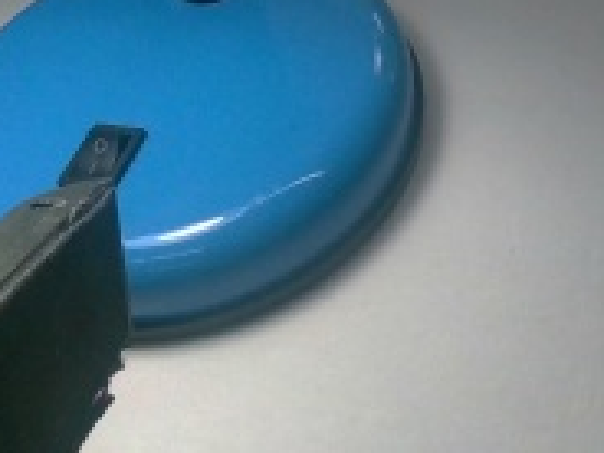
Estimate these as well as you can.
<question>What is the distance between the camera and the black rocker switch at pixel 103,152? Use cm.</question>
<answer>It's roughly 18.5 centimetres from the lens.</answer>
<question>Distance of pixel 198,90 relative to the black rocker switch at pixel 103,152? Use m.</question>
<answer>It's about 0.031 metres.</answer>
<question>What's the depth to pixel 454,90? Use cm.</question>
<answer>About 21.2 centimetres.</answer>
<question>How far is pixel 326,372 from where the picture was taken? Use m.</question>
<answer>That's 0.167 metres.</answer>
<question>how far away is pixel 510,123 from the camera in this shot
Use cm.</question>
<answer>That's 20.1 centimetres.</answer>
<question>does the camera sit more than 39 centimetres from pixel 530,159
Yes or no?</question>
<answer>No</answer>
